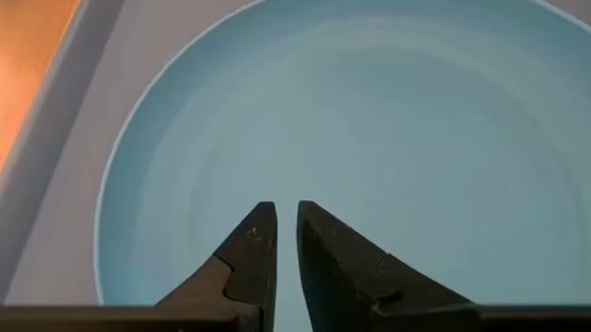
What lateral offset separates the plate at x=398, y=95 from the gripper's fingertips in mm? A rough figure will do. right 71
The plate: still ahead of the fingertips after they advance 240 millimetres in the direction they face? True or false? false
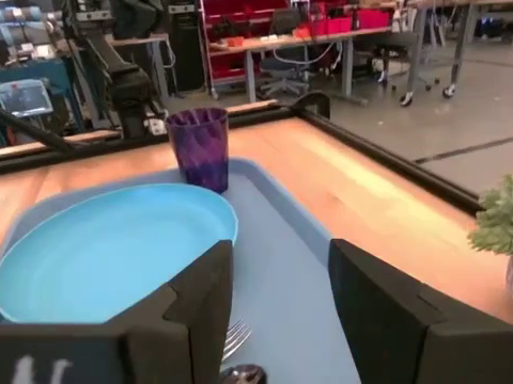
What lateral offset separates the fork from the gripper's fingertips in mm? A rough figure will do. left 17
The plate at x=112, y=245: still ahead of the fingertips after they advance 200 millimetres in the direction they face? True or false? true
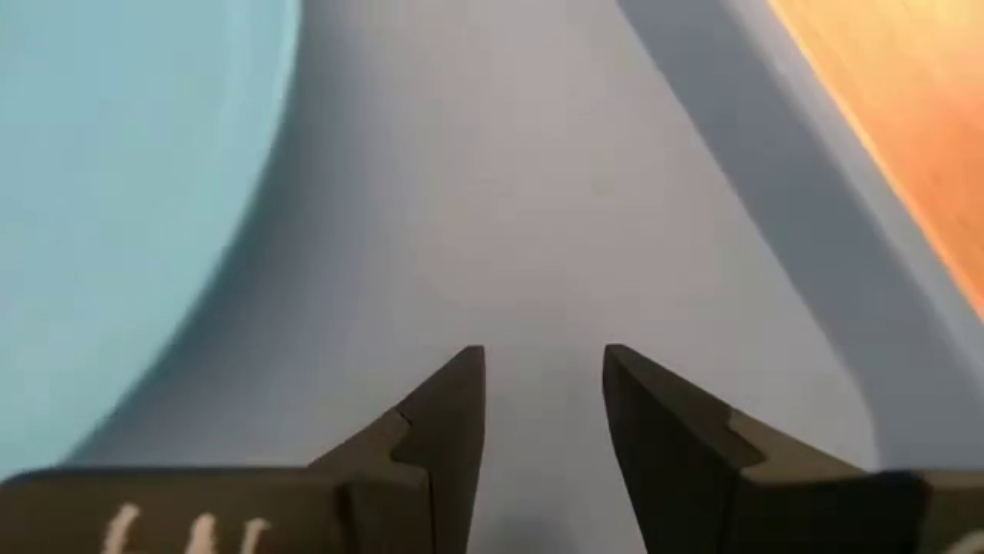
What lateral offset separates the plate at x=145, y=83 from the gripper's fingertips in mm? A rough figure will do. left 97
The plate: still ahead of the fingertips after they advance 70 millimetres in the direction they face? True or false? false
